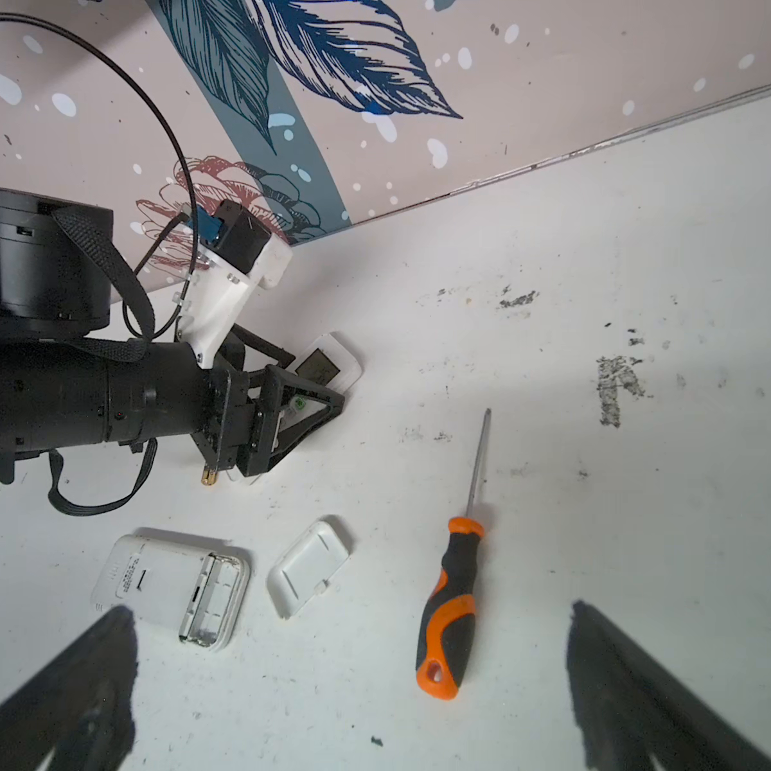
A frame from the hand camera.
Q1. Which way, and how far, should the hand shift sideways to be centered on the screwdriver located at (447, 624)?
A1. Right: 47 millimeters

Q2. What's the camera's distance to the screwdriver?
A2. Approximately 208 millimeters

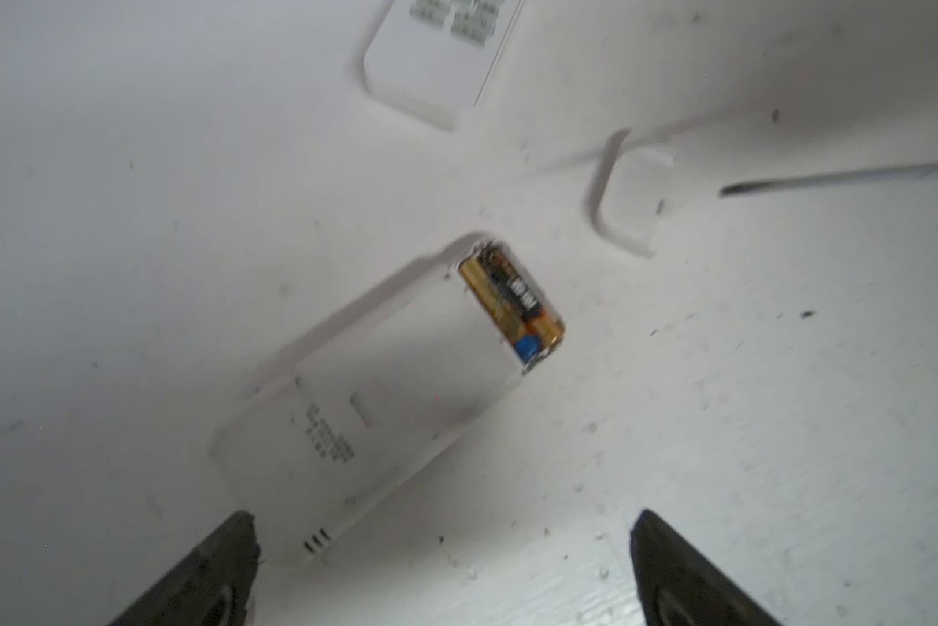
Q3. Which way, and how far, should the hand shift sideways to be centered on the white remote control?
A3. Right: 1 millimeter

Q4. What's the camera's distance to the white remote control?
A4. Approximately 177 millimeters

